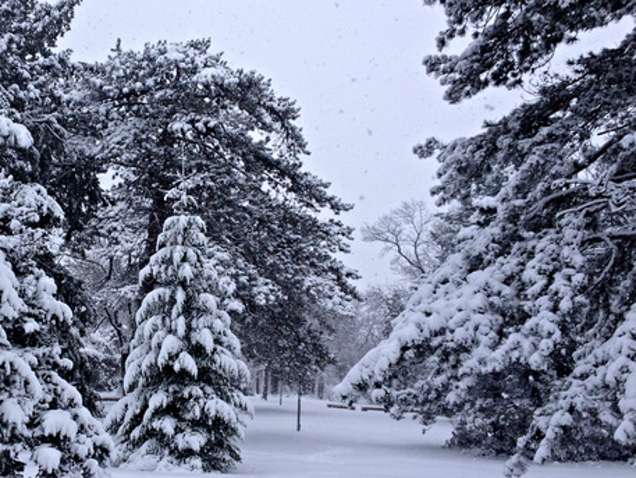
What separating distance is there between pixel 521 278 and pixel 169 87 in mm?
11248

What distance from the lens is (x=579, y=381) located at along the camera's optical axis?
359 inches

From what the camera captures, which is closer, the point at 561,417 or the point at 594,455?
the point at 561,417

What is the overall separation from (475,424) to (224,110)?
8.28 metres

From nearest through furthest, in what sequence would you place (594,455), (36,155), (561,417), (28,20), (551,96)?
(561,417)
(551,96)
(36,155)
(28,20)
(594,455)

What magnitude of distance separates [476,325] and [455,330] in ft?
0.65

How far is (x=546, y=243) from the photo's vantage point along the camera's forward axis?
9426 millimetres

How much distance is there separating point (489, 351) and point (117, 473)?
8418mm

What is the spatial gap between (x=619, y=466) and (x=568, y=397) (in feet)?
41.2

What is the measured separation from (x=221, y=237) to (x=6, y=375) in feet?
39.4

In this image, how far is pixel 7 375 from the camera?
8.37 m

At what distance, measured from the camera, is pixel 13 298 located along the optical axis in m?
7.94

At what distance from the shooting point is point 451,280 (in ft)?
33.4

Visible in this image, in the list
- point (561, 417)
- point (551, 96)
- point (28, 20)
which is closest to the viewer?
point (561, 417)

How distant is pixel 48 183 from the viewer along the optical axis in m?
15.8

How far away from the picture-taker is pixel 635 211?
1098cm

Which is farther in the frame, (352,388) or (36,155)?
(36,155)

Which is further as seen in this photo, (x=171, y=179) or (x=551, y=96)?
(x=171, y=179)

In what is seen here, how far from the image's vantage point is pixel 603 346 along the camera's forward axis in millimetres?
8636

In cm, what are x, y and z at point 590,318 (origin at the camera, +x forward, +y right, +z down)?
(1005, 273, 80)

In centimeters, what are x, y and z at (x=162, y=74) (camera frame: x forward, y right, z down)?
(1902, -315, -334)

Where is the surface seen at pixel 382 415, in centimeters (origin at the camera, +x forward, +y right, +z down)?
(3792, 247, 693)

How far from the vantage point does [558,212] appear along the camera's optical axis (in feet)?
31.9
